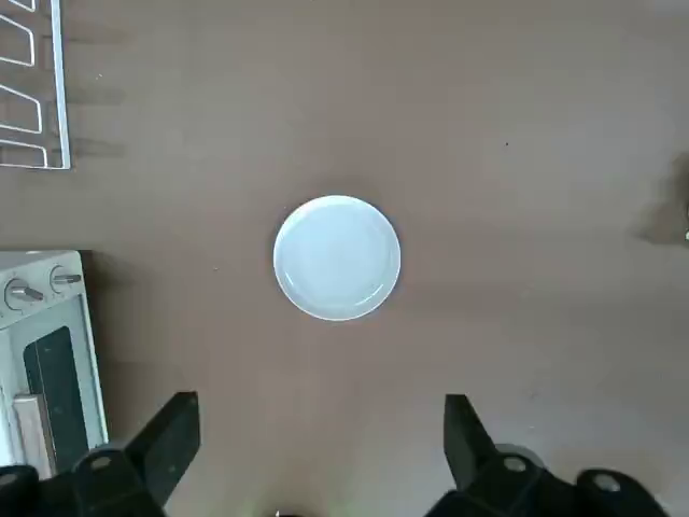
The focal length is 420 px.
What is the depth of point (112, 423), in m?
0.688
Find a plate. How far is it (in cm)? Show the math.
Position in the image: (336, 252)
Edge pixels: (273, 257), (399, 257)
Size in the image = 399 − 273 = 126 px
Real size ≈ 18.5 cm
Depth = focal length × real size ÷ size in the image = 420 × 18.5 ÷ 126 = 61.7 cm
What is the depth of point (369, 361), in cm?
66.3
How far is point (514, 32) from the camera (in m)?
0.567
